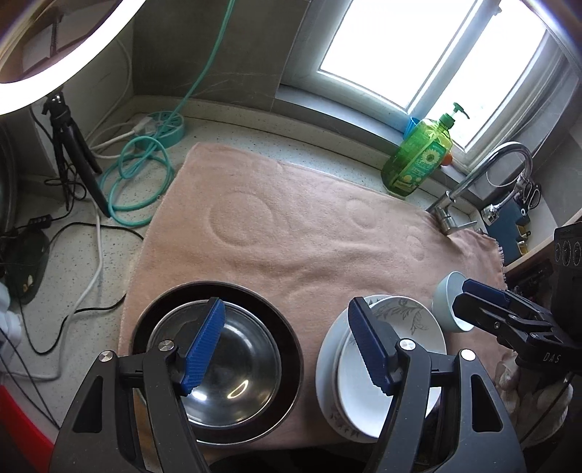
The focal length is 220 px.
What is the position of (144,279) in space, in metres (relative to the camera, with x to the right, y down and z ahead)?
(-0.166, 0.044, 0.220)

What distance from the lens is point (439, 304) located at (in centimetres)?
29.0

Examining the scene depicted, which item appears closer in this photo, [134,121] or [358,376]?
[358,376]

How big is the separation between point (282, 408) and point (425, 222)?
0.469 meters

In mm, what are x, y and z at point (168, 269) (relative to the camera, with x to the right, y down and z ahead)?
(-140, 33, 237)

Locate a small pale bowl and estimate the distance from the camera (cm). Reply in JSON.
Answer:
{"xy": [445, 295], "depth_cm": 27.9}

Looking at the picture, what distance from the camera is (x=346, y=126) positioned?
1.514ft

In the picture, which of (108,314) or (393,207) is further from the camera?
(393,207)

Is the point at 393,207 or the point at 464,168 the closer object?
the point at 393,207

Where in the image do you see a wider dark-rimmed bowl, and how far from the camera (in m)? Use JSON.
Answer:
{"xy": [287, 338], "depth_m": 0.176}

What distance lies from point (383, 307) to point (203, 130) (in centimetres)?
47.8

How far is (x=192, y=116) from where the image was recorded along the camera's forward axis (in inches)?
17.04

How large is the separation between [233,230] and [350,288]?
179 mm

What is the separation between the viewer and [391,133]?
0.515m

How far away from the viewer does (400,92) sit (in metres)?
0.478

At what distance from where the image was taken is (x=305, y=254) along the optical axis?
30.0 centimetres

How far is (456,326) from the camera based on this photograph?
0.843 ft

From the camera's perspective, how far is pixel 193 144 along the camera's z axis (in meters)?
0.393

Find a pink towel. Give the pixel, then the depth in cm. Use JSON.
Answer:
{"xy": [309, 226], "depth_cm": 32.8}

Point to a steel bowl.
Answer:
(232, 364)

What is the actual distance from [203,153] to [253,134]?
169 millimetres
